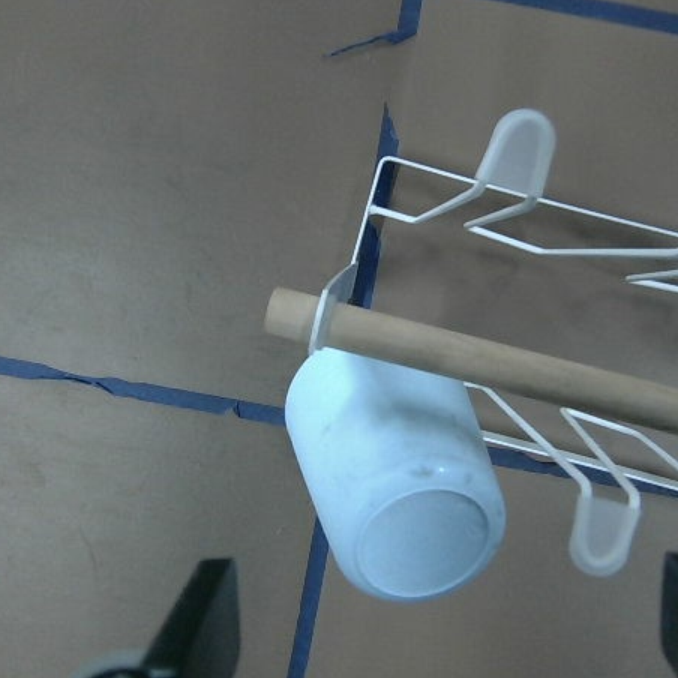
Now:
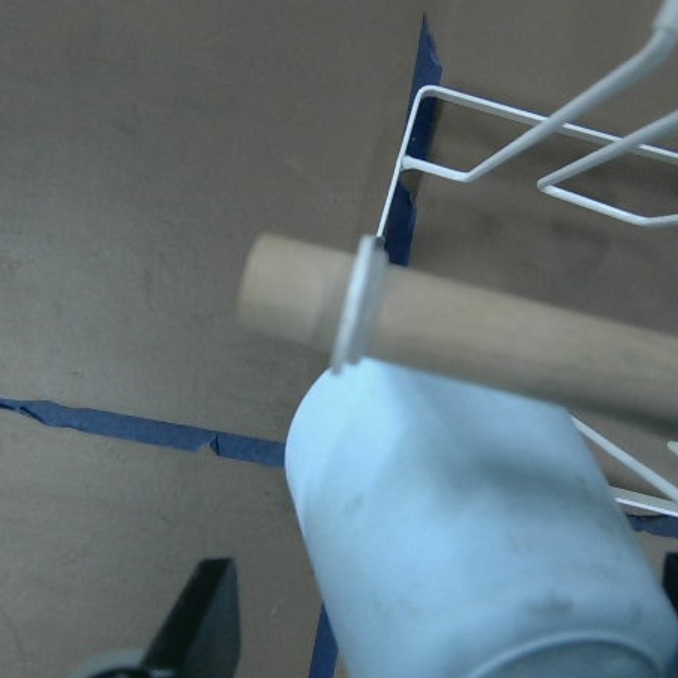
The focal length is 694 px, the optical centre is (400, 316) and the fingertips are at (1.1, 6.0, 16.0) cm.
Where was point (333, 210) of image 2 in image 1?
[322, 241]
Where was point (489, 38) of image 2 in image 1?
[432, 120]
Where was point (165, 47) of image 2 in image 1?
[200, 125]
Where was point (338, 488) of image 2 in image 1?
[316, 422]
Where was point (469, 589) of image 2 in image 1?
[382, 465]
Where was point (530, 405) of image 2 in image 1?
[430, 375]
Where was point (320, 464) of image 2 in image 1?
[306, 408]
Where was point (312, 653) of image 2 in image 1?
[308, 556]
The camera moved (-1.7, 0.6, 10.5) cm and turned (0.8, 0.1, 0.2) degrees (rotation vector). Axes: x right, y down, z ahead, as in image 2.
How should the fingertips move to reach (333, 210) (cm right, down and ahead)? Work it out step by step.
Same point in image 1: (322, 241)
Lens distortion: small
Corrected for the turn = (322, 241) rotated by (-0.8, -0.1, -0.2) degrees = (321, 251)
Parallax in y = 251 - 210 = 41 px
Pixels from centre = 251 - 316 = -65 px
Depth = (focal length * move down - pixels from centre * move ahead) / parallax = (694 * 0.6 - (-65) * 10.5) / 41 = (416.4 - (-682.5)) / 41 = 1098.9 / 41 = 26.8 cm
Right of the camera = (x - centre x) * depth / focal length = (333 - 400) * 26.8 / 694 = -2.6 cm
Down from the camera = (y - centre y) * depth / focal length = (210 - 316) * 26.8 / 694 = -4.1 cm
From the fingertips = (right, down, depth) - fingertips = (-2.6, -4.1, 26.8) - (1.1, 6.0, 16.0) = (-3.7, -10.1, 10.8) cm
Would closing now pinch that exact spot? no
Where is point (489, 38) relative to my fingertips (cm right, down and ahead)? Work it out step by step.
Same point in image 1: (432, 120)
Lens distortion: small
Corrected for the turn = (432, 120) rotated by (-0.8, -0.1, -0.2) degrees = (430, 130)
Parallax in y = 130 - 38 = 92 px
Pixels from centre = 130 - 316 = -186 px
Depth = (focal length * move down - pixels from centre * move ahead) / parallax = (694 * 0.6 - (-186) * 10.5) / 92 = (416.4 - (-1953)) / 92 = 2369.4 / 92 = 25.8 cm
Right of the camera = (x - centre x) * depth / focal length = (489 - 400) * 25.8 / 694 = 3.3 cm
Down from the camera = (y - centre y) * depth / focal length = (38 - 316) * 25.8 / 694 = -10.3 cm
From the fingertips = (right, down, depth) - fingertips = (3.3, -10.3, 25.8) - (1.1, 6.0, 16.0) = (2.2, -16.3, 9.8) cm
Would closing now pinch that exact spot? no
